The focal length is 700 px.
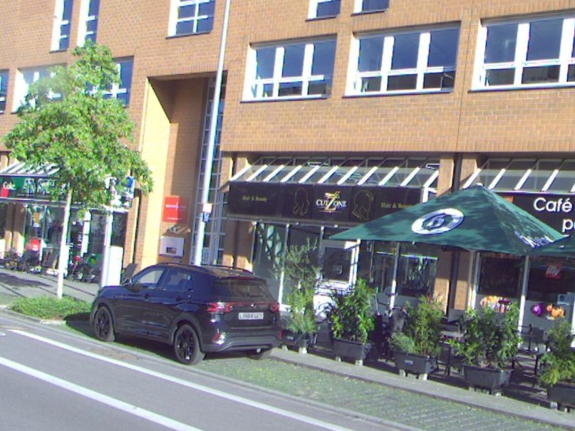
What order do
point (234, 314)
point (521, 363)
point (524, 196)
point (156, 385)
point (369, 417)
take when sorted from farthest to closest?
point (524, 196) → point (521, 363) → point (234, 314) → point (156, 385) → point (369, 417)

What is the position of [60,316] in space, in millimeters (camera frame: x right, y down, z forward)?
(-4917, 2157, 15795)

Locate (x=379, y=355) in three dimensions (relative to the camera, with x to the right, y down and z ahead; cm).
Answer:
(188, 274, 1408)

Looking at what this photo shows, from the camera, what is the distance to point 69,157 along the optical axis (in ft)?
52.9

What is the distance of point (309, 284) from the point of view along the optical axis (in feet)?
46.5

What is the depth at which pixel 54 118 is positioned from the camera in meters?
17.2

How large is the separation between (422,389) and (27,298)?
12857mm

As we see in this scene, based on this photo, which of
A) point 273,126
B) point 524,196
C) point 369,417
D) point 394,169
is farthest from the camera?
point 273,126

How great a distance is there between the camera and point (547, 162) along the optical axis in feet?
56.5

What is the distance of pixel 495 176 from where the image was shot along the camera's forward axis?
1726 centimetres

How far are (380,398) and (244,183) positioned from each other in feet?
40.7

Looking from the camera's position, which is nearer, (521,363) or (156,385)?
(156,385)

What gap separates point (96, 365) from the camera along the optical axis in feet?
34.9

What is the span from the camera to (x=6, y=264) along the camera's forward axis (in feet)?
101

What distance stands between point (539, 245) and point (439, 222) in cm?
178

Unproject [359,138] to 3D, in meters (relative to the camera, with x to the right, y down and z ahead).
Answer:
(2.04, -2.05, 19.74)

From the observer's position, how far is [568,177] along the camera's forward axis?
53.9 feet

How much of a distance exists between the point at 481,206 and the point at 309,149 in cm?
899

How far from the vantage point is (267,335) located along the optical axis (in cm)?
1204

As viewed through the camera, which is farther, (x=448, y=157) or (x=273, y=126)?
(x=273, y=126)

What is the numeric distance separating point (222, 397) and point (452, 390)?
151 inches

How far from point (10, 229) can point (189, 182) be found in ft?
32.9

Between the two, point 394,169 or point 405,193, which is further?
point 394,169
